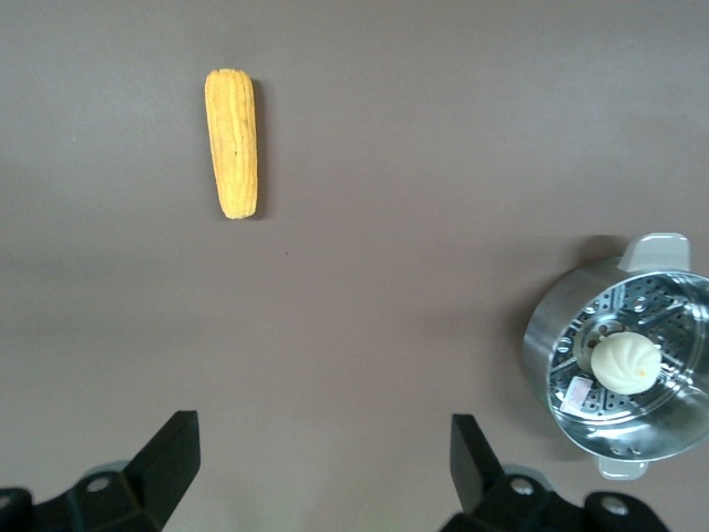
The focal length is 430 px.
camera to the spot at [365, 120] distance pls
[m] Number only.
0.490
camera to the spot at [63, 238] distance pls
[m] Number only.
0.517
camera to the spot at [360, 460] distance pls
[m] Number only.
0.602
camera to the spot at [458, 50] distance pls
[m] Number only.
0.474
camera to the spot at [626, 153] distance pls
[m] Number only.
0.504
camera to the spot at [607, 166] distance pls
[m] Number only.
0.507
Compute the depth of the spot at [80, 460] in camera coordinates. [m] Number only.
0.594
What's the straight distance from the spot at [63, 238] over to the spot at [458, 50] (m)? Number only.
0.514
